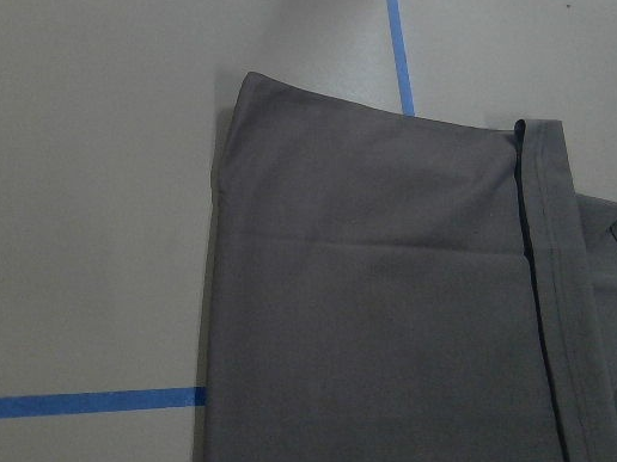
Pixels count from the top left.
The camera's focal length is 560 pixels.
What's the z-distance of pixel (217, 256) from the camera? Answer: ~33.0 cm.
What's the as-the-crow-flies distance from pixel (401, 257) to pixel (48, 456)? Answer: ~23.7 cm.
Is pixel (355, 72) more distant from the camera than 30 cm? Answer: Yes.
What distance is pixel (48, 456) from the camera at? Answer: ~27.3 cm.
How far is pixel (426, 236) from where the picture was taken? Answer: ~38.6 cm.
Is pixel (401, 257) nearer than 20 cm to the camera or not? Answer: No.
